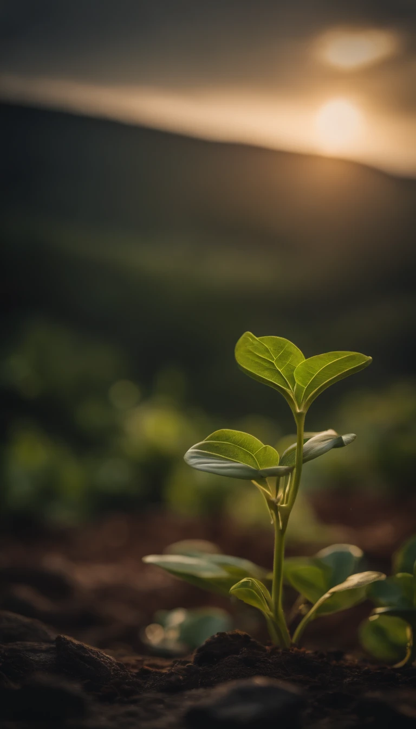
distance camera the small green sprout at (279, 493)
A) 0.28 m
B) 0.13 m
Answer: A
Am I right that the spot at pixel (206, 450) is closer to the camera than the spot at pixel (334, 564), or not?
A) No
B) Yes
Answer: B
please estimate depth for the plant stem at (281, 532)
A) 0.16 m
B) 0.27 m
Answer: B
